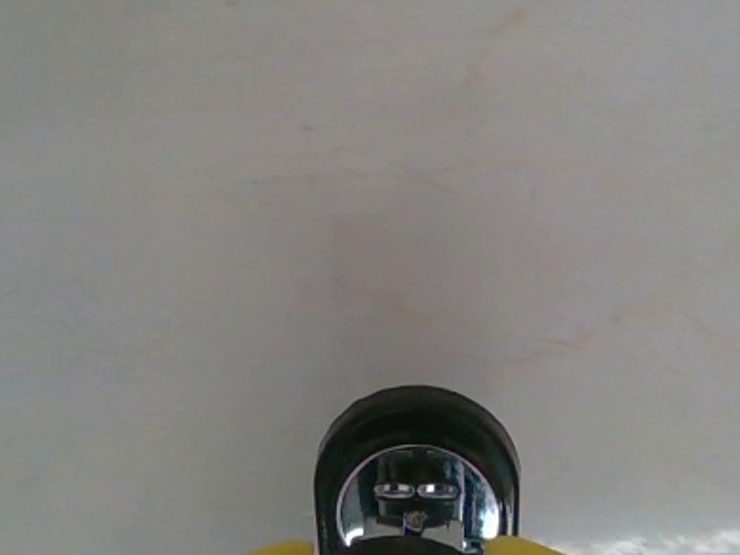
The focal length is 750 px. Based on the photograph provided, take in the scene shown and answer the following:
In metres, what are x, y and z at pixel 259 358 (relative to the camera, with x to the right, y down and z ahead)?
(-0.027, 0.020, 0.184)

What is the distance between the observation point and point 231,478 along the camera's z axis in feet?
0.63

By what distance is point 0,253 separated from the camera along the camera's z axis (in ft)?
0.61

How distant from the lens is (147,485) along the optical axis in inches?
7.63

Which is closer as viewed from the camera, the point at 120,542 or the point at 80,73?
the point at 80,73

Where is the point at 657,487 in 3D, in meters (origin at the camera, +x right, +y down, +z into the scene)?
(0.071, 0.052, 0.181)

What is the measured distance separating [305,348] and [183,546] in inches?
2.55

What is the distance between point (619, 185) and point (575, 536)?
0.09 metres

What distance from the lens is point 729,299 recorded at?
0.560ft

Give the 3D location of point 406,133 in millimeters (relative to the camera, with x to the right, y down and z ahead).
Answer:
(8, -32, 170)

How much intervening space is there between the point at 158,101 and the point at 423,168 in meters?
0.06

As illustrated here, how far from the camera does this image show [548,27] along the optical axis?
163 millimetres

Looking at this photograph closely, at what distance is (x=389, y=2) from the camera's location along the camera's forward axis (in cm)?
16.5

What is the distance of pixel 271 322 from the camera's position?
0.597 feet

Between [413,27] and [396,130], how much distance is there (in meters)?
0.02

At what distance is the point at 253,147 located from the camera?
0.17 metres

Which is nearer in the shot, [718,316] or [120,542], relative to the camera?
[718,316]

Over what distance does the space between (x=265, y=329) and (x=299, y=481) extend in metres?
0.04

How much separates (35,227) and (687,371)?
0.16 metres

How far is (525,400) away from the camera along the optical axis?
180mm
